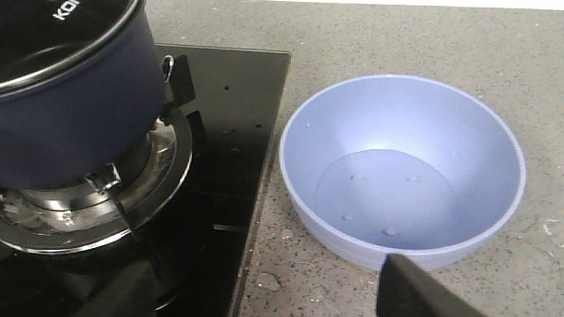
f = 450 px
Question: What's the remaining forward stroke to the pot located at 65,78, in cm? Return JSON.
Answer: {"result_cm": 14.7}

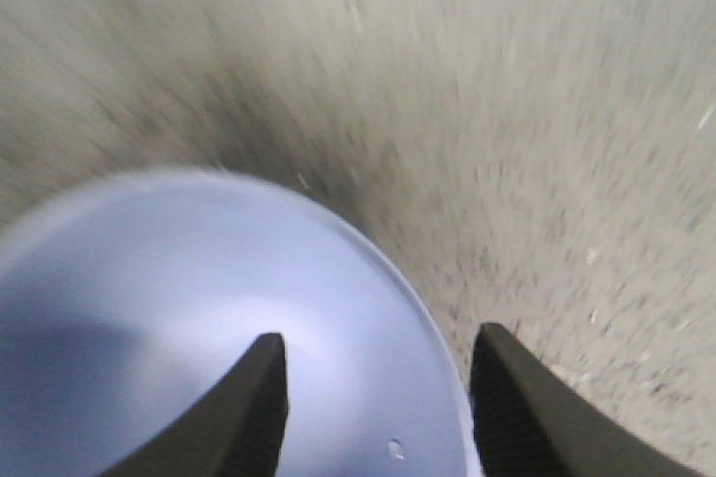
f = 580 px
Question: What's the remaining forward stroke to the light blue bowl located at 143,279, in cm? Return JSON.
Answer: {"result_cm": 7.8}

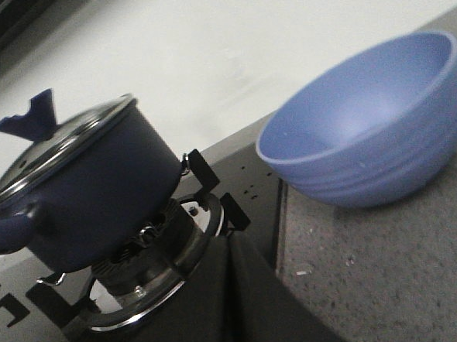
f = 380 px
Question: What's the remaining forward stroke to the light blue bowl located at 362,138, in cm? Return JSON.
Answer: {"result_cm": 9.6}

